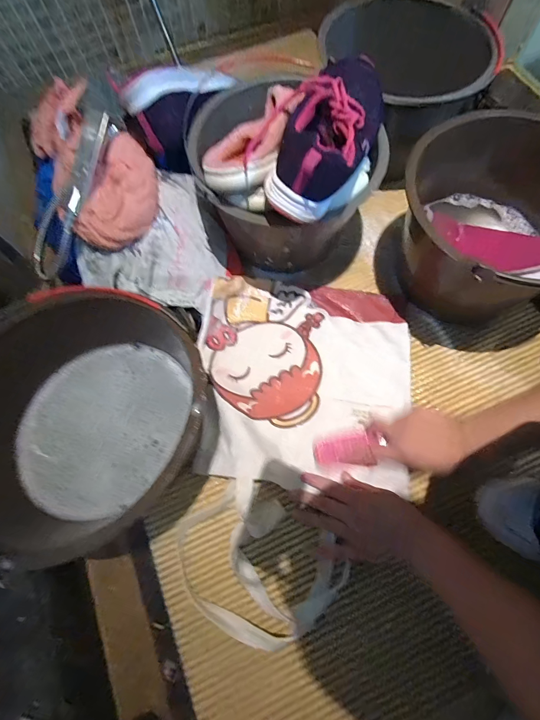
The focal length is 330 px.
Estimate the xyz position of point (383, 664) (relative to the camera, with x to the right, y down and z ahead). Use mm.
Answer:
(140, 375, 411)

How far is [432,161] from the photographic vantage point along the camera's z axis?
0.59 m

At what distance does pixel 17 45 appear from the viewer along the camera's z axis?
0.72m

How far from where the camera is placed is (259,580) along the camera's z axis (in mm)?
430

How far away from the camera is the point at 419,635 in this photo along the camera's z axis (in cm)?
41.9

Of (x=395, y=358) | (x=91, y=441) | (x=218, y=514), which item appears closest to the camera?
(x=91, y=441)

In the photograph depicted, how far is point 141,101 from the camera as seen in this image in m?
0.45

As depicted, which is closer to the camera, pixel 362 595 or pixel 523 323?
pixel 362 595

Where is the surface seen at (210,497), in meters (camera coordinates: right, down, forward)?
(-0.084, 0.193, 0.469)

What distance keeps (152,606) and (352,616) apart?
0.853ft

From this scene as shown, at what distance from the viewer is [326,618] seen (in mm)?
424

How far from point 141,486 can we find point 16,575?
0.628 feet

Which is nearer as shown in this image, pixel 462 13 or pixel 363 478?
pixel 363 478

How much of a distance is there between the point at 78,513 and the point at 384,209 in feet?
2.24

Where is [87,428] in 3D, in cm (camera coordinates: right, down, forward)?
(-23.4, 8.7, 42.6)

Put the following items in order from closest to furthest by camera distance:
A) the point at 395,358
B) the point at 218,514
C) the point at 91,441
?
the point at 91,441
the point at 218,514
the point at 395,358

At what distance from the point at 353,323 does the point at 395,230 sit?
0.21m

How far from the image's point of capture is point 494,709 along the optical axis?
0.41 m

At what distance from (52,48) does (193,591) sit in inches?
43.80

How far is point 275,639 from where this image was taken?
0.41 meters

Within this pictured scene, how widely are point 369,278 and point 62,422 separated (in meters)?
0.52

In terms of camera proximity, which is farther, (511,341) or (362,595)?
(511,341)

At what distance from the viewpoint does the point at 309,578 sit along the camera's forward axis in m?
0.43
